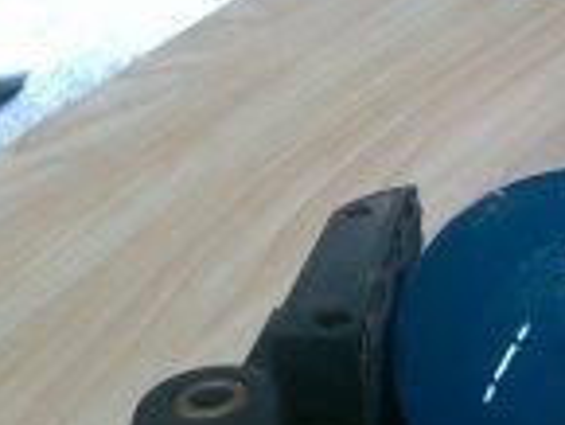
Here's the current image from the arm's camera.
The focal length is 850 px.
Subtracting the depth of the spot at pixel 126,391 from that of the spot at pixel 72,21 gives 44.3 inches.
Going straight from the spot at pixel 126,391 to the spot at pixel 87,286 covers 2.0 inches.
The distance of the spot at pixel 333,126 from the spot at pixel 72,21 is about 45.6 inches.
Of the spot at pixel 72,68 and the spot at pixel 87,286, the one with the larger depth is the spot at pixel 72,68.
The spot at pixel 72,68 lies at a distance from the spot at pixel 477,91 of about 43.5 inches.
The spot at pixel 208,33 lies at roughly 16.4 inches from the camera.
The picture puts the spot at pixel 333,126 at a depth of 14.3 inches.
